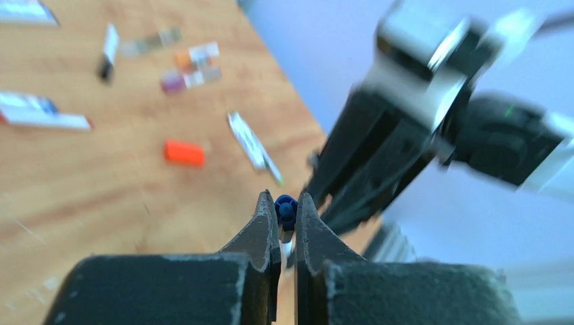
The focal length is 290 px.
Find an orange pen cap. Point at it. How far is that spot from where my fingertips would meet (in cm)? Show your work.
Where the fingertips would meet: pixel (289, 199), depth ≈ 14.9 cm
Orange pen cap: pixel (184, 152), depth ≈ 38.3 cm
Ahead = object depth - fingertip depth = 38.3 - 14.9 = 23.4 cm
Right of the fingertips ≈ -14.0 cm
Down from the fingertips ≈ -3.4 cm
Distance = √(ahead² + right² + down²) = √(23.4² + (-14.0)² + (-3.4)²) = 27.5 cm
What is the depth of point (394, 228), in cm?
71.2
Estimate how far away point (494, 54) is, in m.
0.153
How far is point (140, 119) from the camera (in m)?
0.380
